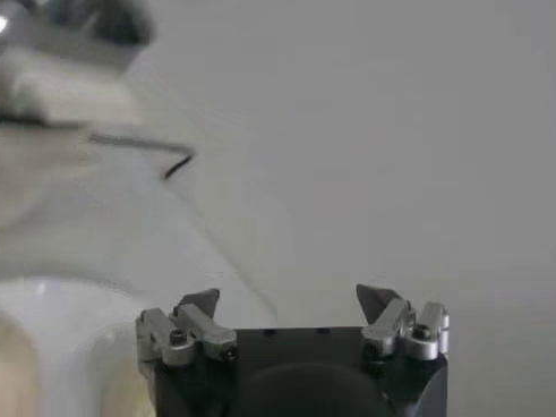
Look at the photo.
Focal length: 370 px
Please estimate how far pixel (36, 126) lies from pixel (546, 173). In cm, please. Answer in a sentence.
That's roughly 47.6cm.

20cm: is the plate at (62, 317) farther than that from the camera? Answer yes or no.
Yes

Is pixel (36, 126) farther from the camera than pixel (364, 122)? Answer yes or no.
No

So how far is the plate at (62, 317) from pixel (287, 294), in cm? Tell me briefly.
30.7cm or so.

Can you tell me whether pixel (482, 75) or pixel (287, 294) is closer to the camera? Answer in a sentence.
Pixel (482, 75) is in front.

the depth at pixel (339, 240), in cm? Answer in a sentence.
The depth is 50.5cm.

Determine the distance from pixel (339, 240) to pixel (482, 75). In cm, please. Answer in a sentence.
They're about 25.8cm apart.

